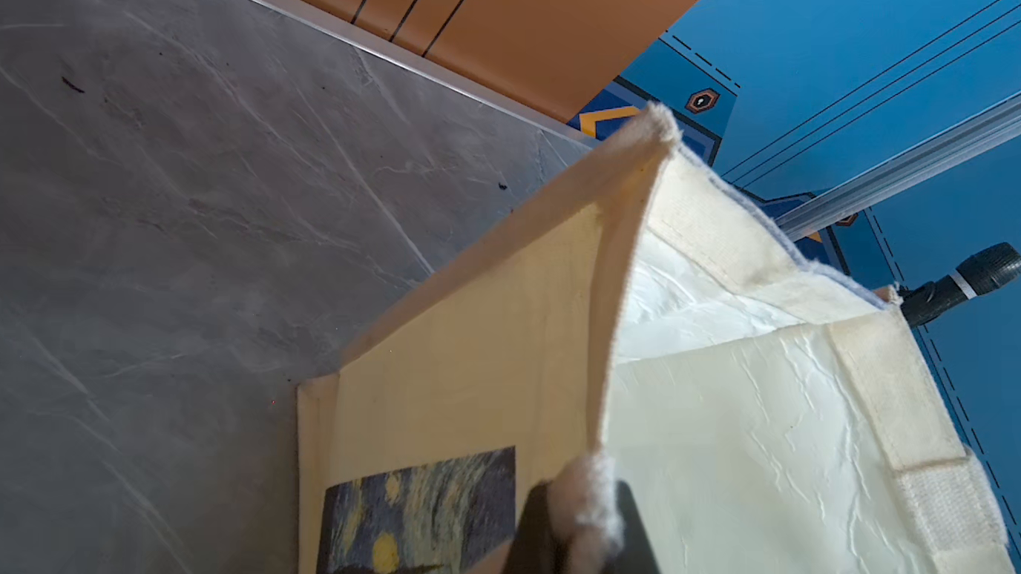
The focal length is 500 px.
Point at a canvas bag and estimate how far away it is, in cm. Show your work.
Location: (763, 337)
Edge pixels: (298, 394), (937, 394)
Size in the image = 937 - 298 = 639 px
Real size: about 34.3 cm
Depth = focal length * real size / size in the image = 500 * 34.3 / 639 = 26.8 cm
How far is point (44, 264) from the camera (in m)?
0.25
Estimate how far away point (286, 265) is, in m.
0.33
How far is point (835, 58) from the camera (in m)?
0.66
